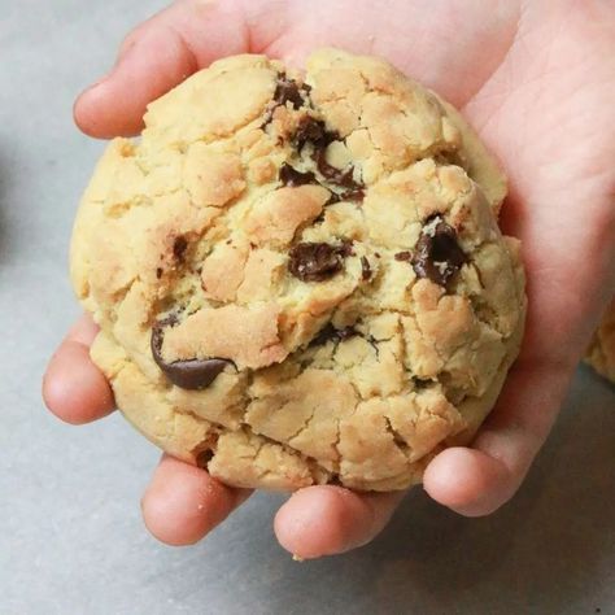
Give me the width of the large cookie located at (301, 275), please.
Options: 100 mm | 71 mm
100 mm
